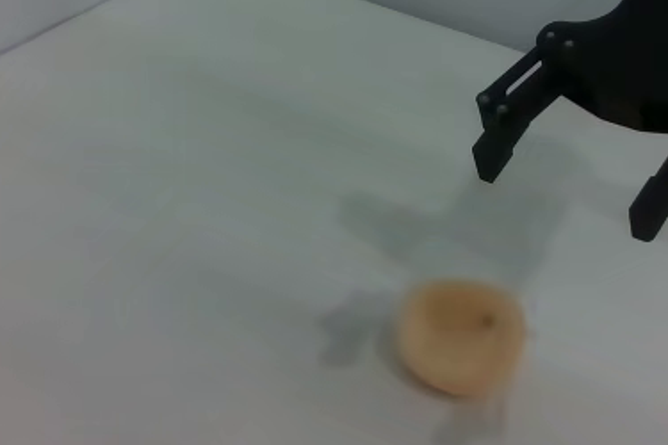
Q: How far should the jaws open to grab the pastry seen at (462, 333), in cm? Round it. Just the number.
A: 6
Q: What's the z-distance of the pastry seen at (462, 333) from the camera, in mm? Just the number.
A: 548
